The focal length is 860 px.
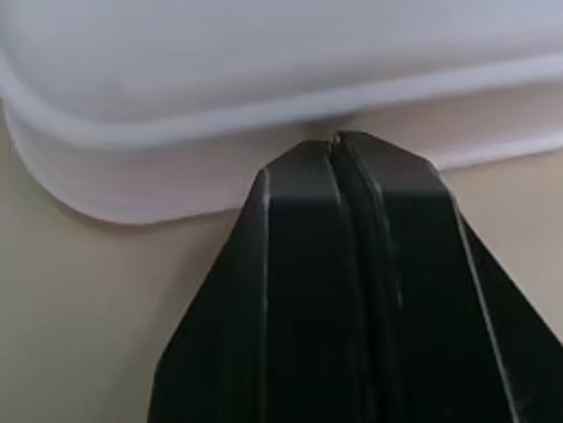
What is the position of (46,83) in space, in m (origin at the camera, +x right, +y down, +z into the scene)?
(-0.024, -0.013, 0.085)

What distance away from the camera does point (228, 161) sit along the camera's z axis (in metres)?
0.091

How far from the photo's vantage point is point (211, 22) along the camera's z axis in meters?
0.088

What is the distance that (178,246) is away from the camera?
10.5cm

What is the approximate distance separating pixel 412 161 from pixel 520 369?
0.024 m

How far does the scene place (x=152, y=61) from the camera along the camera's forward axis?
0.086 metres

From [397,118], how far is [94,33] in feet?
0.111

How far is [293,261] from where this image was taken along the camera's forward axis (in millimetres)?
67

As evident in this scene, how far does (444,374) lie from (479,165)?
60mm

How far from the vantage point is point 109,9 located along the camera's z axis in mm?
88

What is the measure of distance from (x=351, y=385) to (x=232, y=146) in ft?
0.113

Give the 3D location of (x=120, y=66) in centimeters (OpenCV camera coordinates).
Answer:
(-1.6, -1.5, 8.6)

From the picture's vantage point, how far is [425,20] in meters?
0.092

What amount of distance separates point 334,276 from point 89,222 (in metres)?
0.047

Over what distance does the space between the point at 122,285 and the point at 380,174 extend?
0.041 m

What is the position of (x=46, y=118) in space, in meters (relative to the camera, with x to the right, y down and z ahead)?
(-0.023, -0.009, 0.085)

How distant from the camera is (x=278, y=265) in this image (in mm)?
67

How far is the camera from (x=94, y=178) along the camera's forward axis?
91 millimetres
